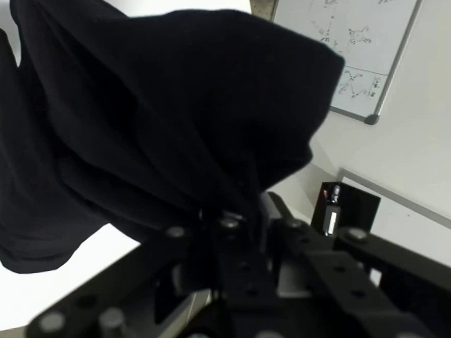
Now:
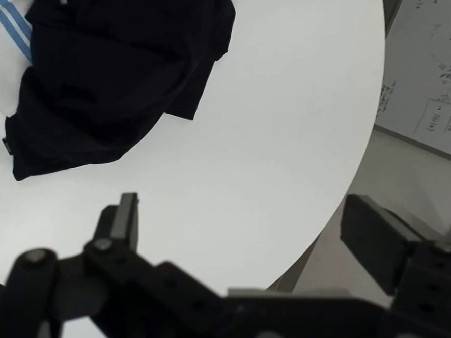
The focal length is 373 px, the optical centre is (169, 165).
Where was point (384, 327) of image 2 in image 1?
on the gripper
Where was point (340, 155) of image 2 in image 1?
hidden
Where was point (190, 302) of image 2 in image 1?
on the gripper
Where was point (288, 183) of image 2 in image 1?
hidden
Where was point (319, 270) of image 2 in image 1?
hidden
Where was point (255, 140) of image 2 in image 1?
hidden
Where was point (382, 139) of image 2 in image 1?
hidden
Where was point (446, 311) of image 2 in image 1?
on the gripper
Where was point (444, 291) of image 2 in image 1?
on the gripper
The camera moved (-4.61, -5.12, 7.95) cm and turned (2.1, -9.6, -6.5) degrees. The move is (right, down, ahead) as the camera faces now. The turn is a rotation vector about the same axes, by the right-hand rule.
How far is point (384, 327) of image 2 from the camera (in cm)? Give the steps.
In image 1: it moves with the camera, so can't triangulate
Estimated depth ≈ 7.6 cm
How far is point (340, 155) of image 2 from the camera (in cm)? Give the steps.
In image 1: hidden, so can't triangulate
Estimated depth ≈ 69.4 cm
